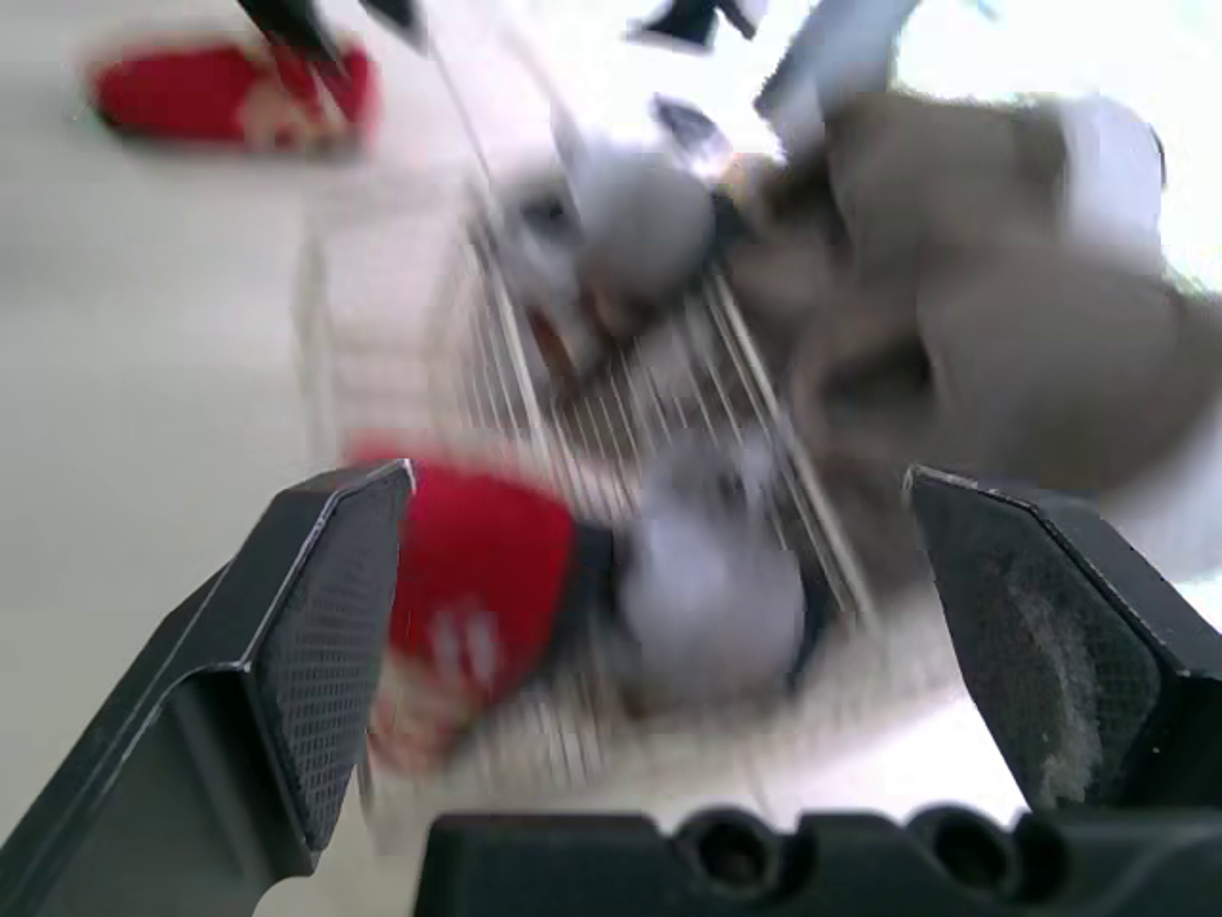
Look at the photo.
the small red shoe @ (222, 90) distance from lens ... 0.42 m
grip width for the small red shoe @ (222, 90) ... 0.06 m
